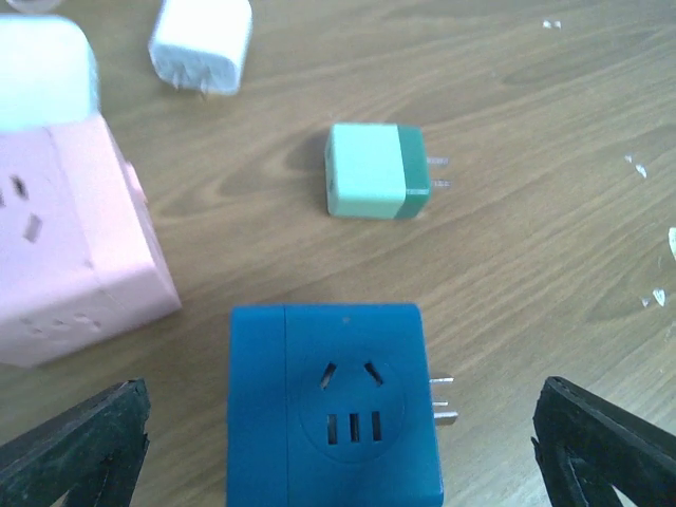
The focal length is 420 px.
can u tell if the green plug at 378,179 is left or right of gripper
right
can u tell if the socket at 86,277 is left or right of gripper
left
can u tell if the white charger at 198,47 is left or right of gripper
left
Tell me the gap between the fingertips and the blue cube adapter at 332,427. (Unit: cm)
around 2.1 cm
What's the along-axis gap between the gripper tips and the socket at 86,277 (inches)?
around 1.2 in
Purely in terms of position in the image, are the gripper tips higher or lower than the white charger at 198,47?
lower
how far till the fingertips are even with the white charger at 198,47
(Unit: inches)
around 5.8 in
